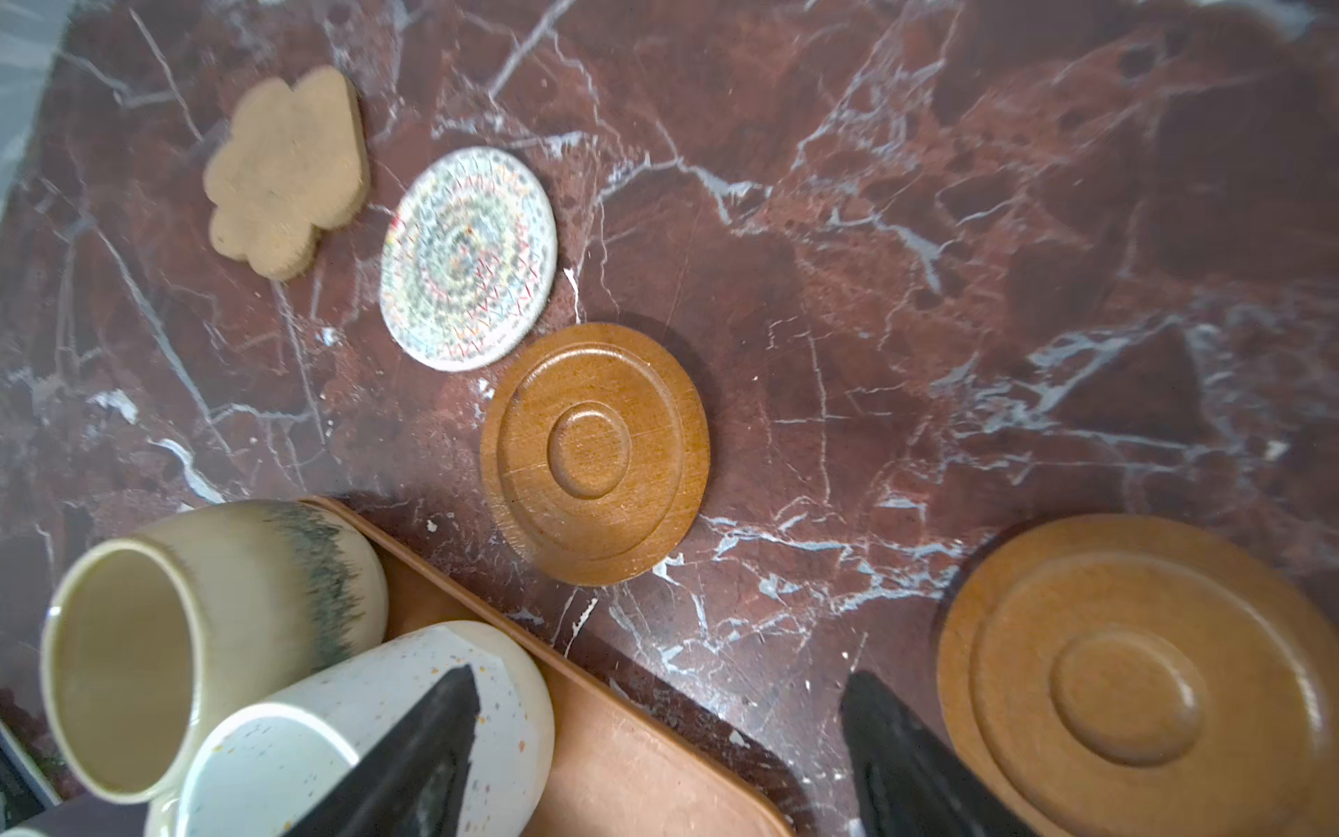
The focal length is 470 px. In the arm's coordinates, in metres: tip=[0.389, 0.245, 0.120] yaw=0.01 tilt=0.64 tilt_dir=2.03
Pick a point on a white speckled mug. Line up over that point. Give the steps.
White speckled mug: pixel (286, 748)
Where the gripper would land: (726, 576)
Error right in the image ≈ -0.147 m
Error up in the image ≈ -0.051 m
Image right, in the arm's axes = (cos(yaw), sin(yaw)) = (cos(0.01), sin(0.01)) = (1.000, 0.010)
Image up, in the arm's axes = (-sin(yaw), cos(yaw)) = (-0.010, 1.000)
Move = error right * image right + error up * image up = -0.147 * (1.000, 0.010) + (-0.051) * (-0.010, 1.000) = (-0.146, -0.052) m
Target = tip + move = (0.389, 0.245) + (-0.146, -0.052) = (0.243, 0.193) m
Length of the move = sqrt((-0.146)^2 + (-0.052)^2) = 0.155 m
Lined up before the move (within 0.02 m)? 0.155 >= 0.02, so no
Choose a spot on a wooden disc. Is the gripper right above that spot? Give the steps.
Wooden disc: pixel (597, 451)
Where the gripper would land: (726, 576)
Error right in the image ≈ -0.057 m
Error up in the image ≈ 0.050 m
Image right, in the arm's axes = (cos(yaw), sin(yaw)) = (cos(0.01), sin(0.01)) = (1.000, 0.010)
Image up, in the arm's axes = (-sin(yaw), cos(yaw)) = (-0.010, 1.000)
Move = error right * image right + error up * image up = -0.057 * (1.000, 0.010) + 0.050 * (-0.010, 1.000) = (-0.058, 0.049) m
Target = tip + move = (0.389, 0.245) + (-0.058, 0.049) = (0.331, 0.294) m
Length of the move = sqrt((-0.058)^2 + 0.049^2) = 0.076 m
Lined up (within 0.02 m)? 0.076 >= 0.02, so no
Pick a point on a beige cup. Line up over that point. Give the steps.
Beige cup: pixel (202, 612)
Where the gripper would land: (726, 576)
Error right in the image ≈ -0.163 m
Error up in the image ≈ -0.003 m
Image right, in the arm's axes = (cos(yaw), sin(yaw)) = (cos(0.01), sin(0.01)) = (1.000, 0.010)
Image up, in the arm's axes = (-sin(yaw), cos(yaw)) = (-0.010, 1.000)
Move = error right * image right + error up * image up = -0.163 * (1.000, 0.010) + (-0.003) * (-0.010, 1.000) = (-0.163, -0.005) m
Target = tip + move = (0.389, 0.245) + (-0.163, -0.005) = (0.226, 0.240) m
Length of the move = sqrt((-0.163)^2 + (-0.005)^2) = 0.163 m
Lined up before the move (within 0.02 m)? 0.163 >= 0.02, so no
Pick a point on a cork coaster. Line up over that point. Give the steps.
Cork coaster: pixel (286, 176)
Where the gripper would land: (726, 576)
Error right in the image ≈ -0.254 m
Error up in the image ≈ 0.206 m
Image right, in the arm's axes = (cos(yaw), sin(yaw)) = (cos(0.01), sin(0.01)) = (1.000, 0.010)
Image up, in the arm's axes = (-sin(yaw), cos(yaw)) = (-0.010, 1.000)
Move = error right * image right + error up * image up = -0.254 * (1.000, 0.010) + 0.206 * (-0.010, 1.000) = (-0.256, 0.203) m
Target = tip + move = (0.389, 0.245) + (-0.256, 0.203) = (0.133, 0.448) m
Length of the move = sqrt((-0.256)^2 + 0.203^2) = 0.327 m
Lined up before the move (within 0.02 m)? 0.327 >= 0.02, so no
